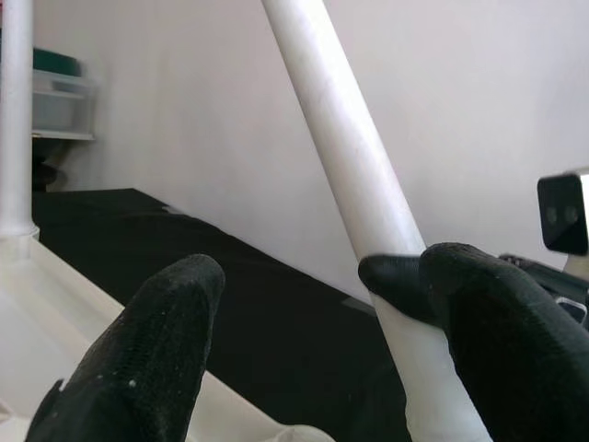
Measured from the camera, the closer of the table leg at (354, 176) and pixel (496, 74) is the table leg at (354, 176).
Measured in 3D, the distance from the table leg at (354, 176) to pixel (378, 218) is 2.6 centimetres.
Of pixel (410, 260) and pixel (525, 415), the one with the larger depth is pixel (410, 260).
The distance from the camera to pixel (368, 128) comes out to 20.8 centimetres.
With pixel (378, 218) set to zero depth, pixel (23, 261) sits at 27.8 centimetres.
